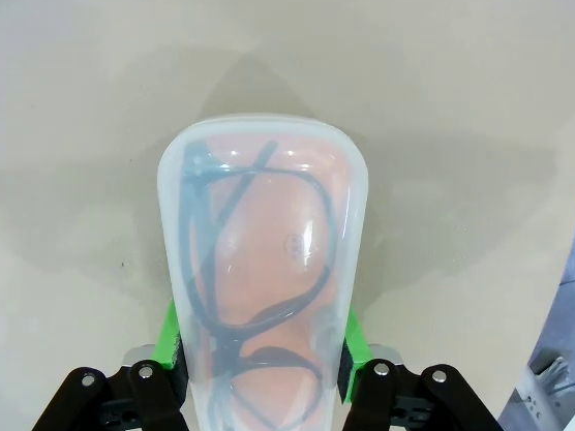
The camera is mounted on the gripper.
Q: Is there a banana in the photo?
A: No, there is no banana in view.
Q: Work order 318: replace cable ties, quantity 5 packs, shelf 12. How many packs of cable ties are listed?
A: The work order lists 5 packs of cable ties.
Q: Depth reading at the surface at (410, 21)? Round it.
A: 11 centimetres
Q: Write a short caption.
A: Gripper holding a translucent case with a cable
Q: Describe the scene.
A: A gripper with black arms and green finger parts holds a translucent, rounded case over a pale, plain surface. A dark, looping cable and something pinkish show through the case. Soft shadows fall on either side of it.
